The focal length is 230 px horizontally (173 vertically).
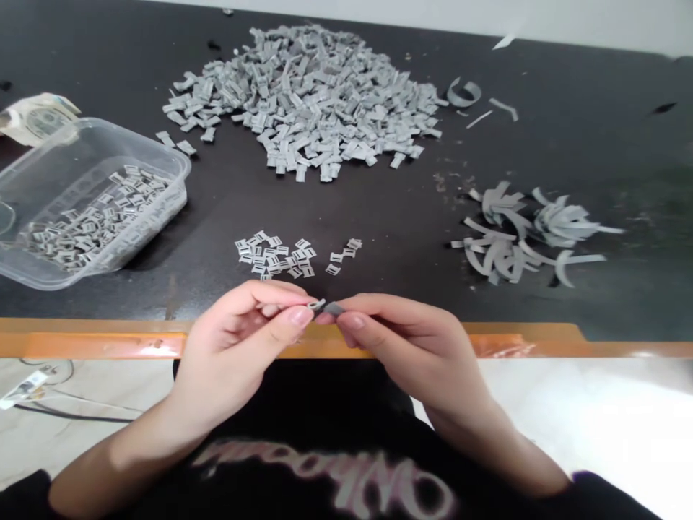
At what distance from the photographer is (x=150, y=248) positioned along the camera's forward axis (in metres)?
0.19

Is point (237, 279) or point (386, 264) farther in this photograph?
point (386, 264)

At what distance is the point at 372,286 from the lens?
0.25 metres

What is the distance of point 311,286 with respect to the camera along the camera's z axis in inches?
9.05

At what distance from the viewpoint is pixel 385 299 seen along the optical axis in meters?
0.15

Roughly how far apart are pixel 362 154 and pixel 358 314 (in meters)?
0.25

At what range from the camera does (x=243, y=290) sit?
125 mm

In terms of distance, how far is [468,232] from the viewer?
30.4 cm

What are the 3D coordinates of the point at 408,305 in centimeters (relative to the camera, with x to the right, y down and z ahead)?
(3.4, 3.5, 14.3)

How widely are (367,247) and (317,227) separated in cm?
6.1

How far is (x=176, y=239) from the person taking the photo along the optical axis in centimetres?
19.9

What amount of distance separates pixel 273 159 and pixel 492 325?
0.33 meters

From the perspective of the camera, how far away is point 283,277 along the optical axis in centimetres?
22.2

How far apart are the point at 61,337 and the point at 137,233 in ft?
3.56

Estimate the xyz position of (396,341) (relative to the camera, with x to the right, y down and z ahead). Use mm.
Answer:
(26, 59, 135)

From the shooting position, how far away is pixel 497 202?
1.058 feet

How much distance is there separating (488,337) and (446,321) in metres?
0.16

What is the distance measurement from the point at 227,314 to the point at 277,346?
0.120 ft

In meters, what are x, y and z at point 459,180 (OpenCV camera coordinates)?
(0.132, -0.129, 0.320)
